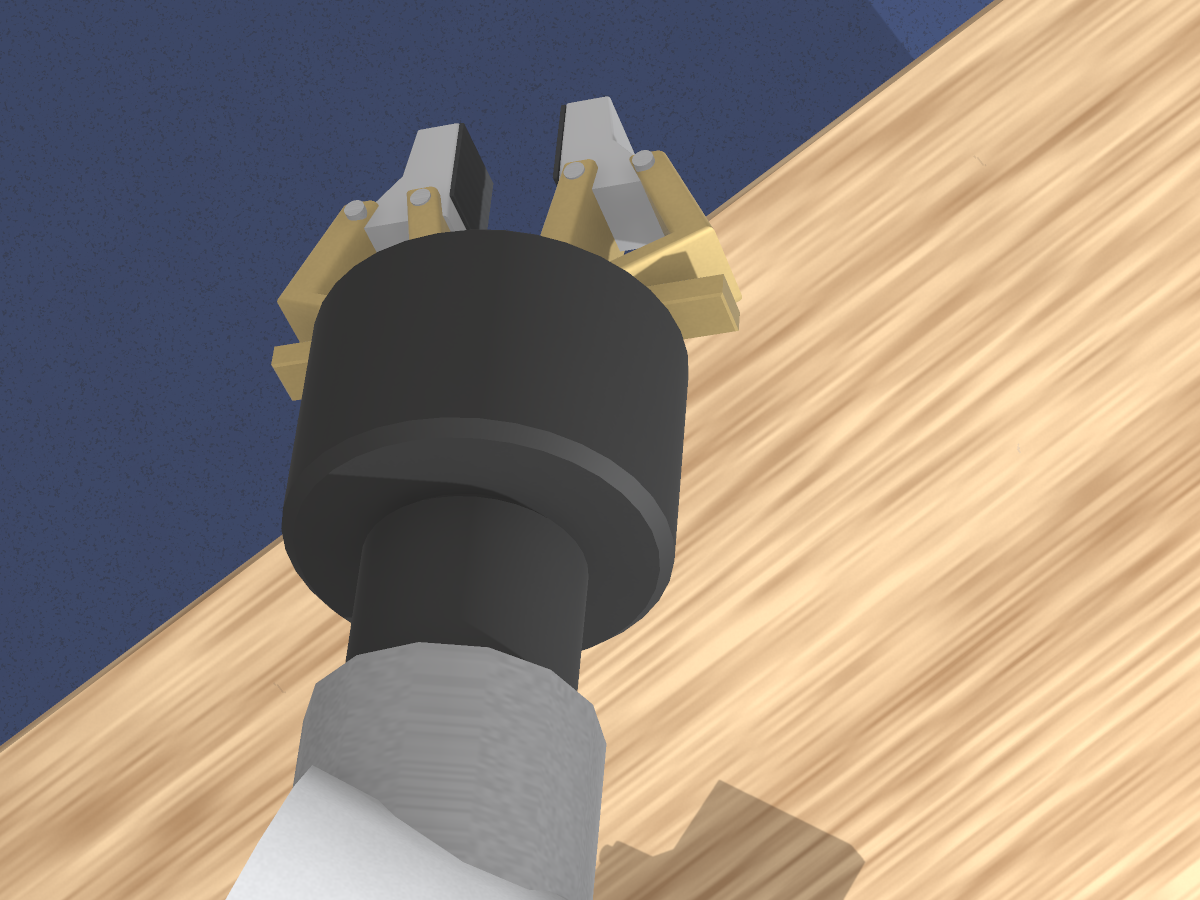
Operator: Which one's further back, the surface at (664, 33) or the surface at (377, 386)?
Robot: The surface at (664, 33)
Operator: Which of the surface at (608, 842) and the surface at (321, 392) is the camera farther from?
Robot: The surface at (608, 842)
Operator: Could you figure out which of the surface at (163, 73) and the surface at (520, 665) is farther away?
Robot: The surface at (163, 73)
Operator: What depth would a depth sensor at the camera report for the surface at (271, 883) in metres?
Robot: 0.570 meters
